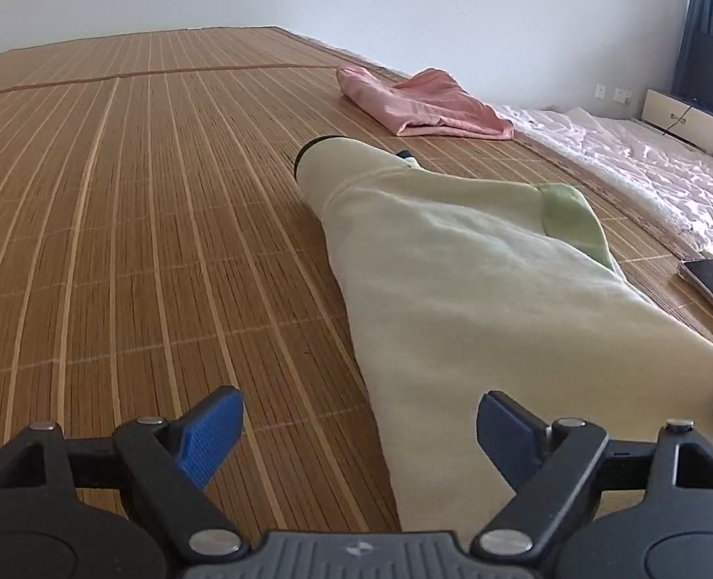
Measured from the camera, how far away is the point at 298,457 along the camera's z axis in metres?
0.188

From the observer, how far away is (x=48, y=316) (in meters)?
0.229

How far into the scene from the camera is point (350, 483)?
0.594 feet

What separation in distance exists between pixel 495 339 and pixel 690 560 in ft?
0.430

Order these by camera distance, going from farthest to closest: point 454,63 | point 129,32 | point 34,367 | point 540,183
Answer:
point 454,63, point 129,32, point 540,183, point 34,367

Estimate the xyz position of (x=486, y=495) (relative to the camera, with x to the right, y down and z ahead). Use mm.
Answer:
(41, 65, 142)

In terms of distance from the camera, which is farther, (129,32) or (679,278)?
(129,32)

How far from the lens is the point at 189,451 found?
0.099 m

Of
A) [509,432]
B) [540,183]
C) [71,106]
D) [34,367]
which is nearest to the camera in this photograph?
[509,432]

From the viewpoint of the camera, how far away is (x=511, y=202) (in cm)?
27.4

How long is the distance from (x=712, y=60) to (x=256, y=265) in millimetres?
3248

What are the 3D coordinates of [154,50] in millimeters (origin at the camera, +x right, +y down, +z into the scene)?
(-484, -568, 1003)

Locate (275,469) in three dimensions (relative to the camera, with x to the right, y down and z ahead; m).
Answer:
(-0.032, 0.071, 0.182)

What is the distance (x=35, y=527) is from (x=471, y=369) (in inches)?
5.85

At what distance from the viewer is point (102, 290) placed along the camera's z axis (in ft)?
0.832

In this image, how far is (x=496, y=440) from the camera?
0.380ft

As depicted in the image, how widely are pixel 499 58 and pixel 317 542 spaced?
2.399 meters

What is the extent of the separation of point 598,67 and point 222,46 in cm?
215.6

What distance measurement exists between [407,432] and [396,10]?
199.1 centimetres

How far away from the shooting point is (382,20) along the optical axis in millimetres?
1770

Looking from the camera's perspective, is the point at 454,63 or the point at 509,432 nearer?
the point at 509,432

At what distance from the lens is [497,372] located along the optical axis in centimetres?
17.0

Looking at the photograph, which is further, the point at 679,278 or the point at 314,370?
the point at 679,278
